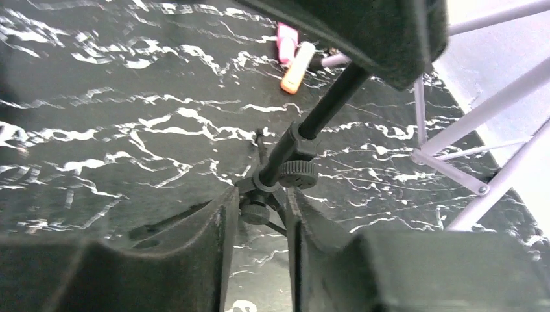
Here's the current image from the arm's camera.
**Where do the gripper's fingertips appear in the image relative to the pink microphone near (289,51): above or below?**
In the image, the gripper's fingertips are below the pink microphone near (289,51).

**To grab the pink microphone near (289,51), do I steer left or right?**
Looks like right.

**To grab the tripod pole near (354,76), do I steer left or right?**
Looks like right.

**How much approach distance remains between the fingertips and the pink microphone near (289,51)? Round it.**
0.31 metres along the approach axis.

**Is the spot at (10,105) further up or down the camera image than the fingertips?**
In the camera image, the spot at (10,105) appears further up.

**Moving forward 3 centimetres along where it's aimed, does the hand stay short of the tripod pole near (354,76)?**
no

